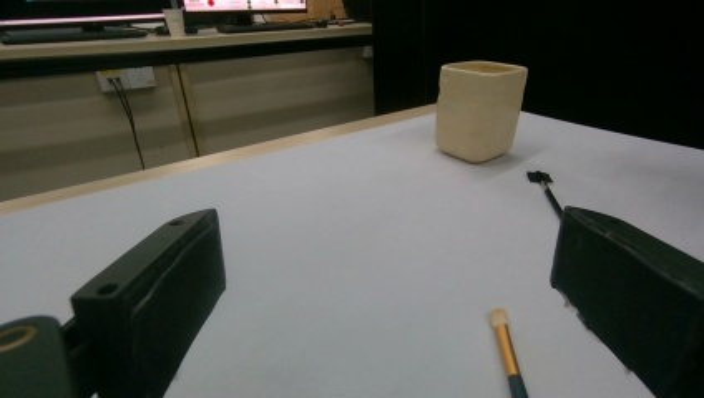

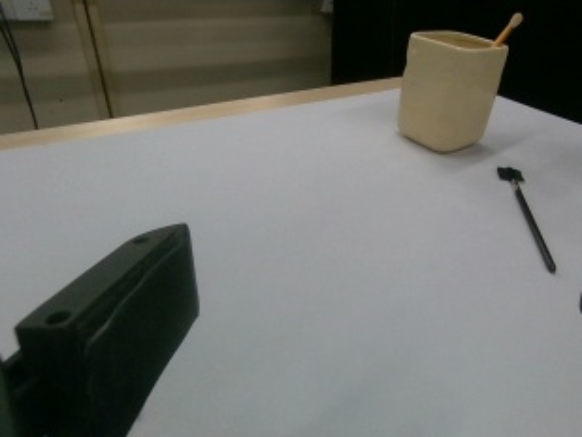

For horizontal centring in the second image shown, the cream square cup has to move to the left.
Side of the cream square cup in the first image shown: right.
